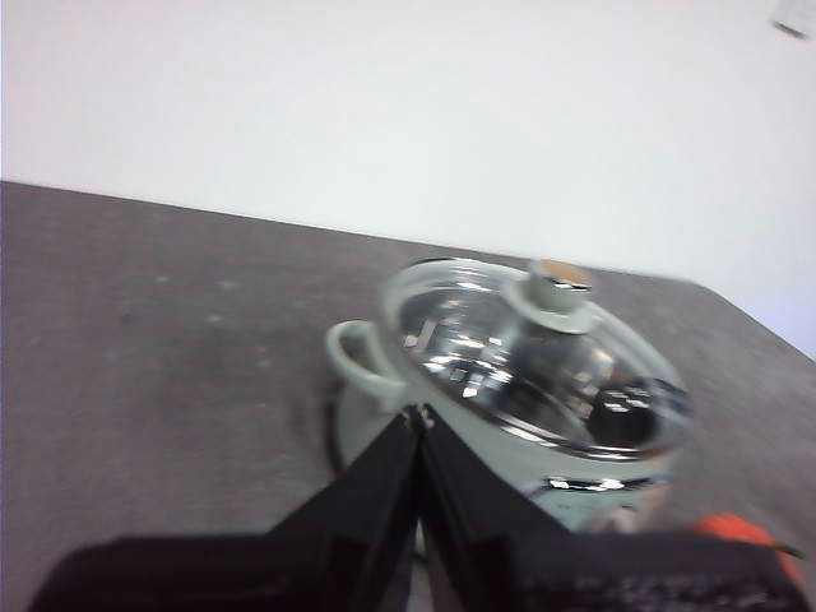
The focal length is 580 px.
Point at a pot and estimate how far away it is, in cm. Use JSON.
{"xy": [590, 449], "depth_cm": 32.9}
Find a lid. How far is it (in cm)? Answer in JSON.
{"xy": [511, 341], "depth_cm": 44.4}
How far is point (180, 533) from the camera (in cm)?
36.3
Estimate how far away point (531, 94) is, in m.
0.869
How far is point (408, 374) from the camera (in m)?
0.359
